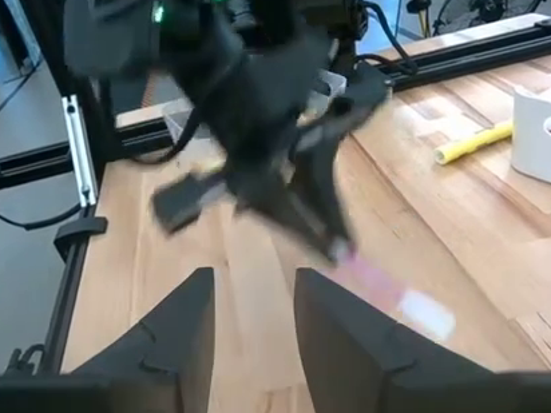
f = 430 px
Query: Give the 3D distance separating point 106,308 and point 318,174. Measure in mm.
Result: around 229 millimetres
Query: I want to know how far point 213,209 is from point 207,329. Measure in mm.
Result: around 401 millimetres
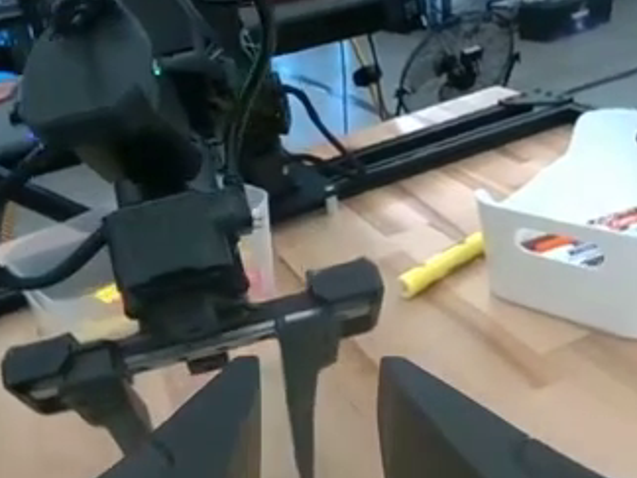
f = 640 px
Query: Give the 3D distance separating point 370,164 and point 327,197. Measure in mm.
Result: around 83 millimetres
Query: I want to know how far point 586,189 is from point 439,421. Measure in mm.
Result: around 518 millimetres
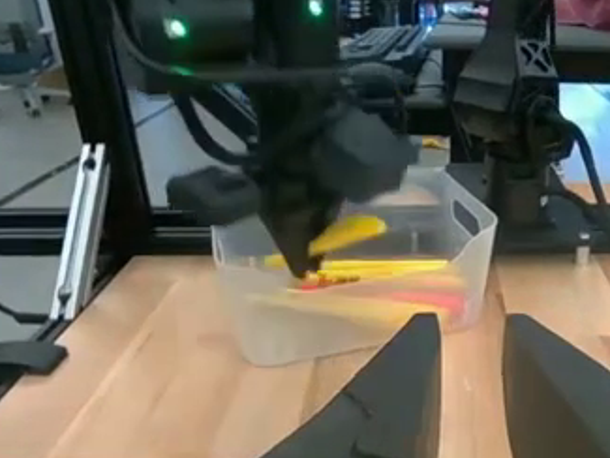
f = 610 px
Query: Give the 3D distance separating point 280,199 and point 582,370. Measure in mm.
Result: around 327 millimetres
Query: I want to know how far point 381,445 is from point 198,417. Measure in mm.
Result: around 343 millimetres
